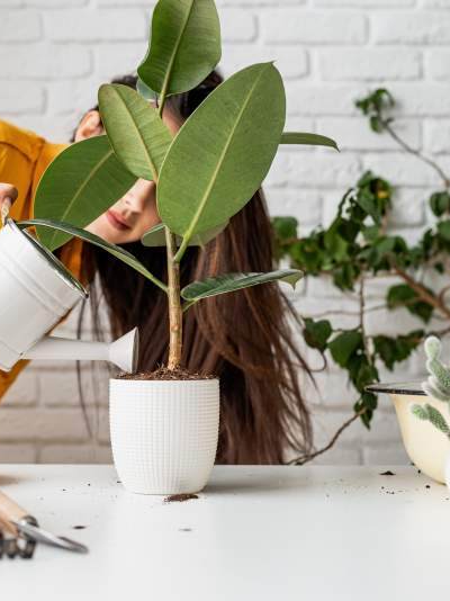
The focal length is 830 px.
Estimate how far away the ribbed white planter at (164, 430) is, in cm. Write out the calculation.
Edges: (163, 379), (163, 496)
Physical span: about 11.8 cm
Span in the image = 496 - 379 = 117 px
Depth = focal length * physical span / span in the image = 830 * 11.8 / 117 = 83.7 cm
